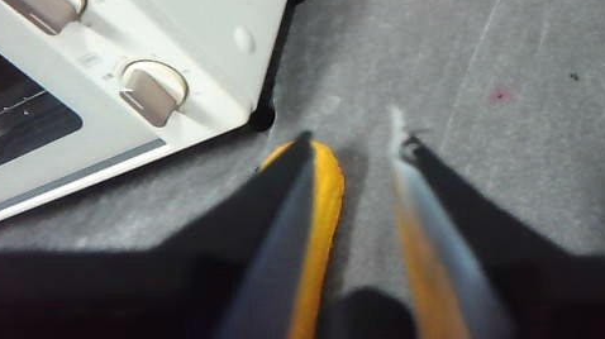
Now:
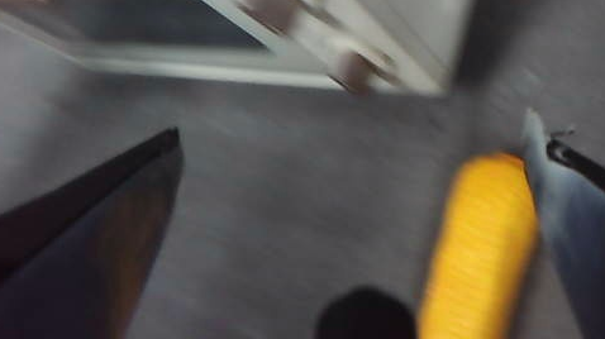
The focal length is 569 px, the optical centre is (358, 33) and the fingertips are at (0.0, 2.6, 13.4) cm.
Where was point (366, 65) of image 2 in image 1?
[164, 94]
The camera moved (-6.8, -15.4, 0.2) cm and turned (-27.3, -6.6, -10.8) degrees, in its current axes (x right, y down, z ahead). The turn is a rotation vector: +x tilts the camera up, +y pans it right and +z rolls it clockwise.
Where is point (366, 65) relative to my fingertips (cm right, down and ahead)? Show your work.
In image 1: (164, 94)
Lens distortion: small
With the camera's turn undone = (164, 94) rotated by (27.3, 6.6, 10.8) degrees = (242, -218)
Parallax in y = -218 − 65 = -283 px
Pixels from centre = -218 − 33 = -251 px
Depth = (focal length × move down − pixels from centre × move ahead) / parallax = (569 × (-15.4) − (-251) × 0.2) / (-283) = (-8762.6 − (-50.2)) / (-283) = -8712.4 / (-283) = 30.8 cm
Right of the camera = (x − centre x) × depth / focal length = (366 − 358) × 30.8 / 569 = 0.4 cm
Down from the camera = (y − centre y) × depth / focal length = (65 − 33) × 30.8 / 569 = 1.7 cm
From the fingertips = (right, down, depth) − fingertips = (0.4, 1.7, 30.8) − (0.0, 2.6, 13.4) = (0.4, -0.9, 17.4) cm
Between the fingers? no
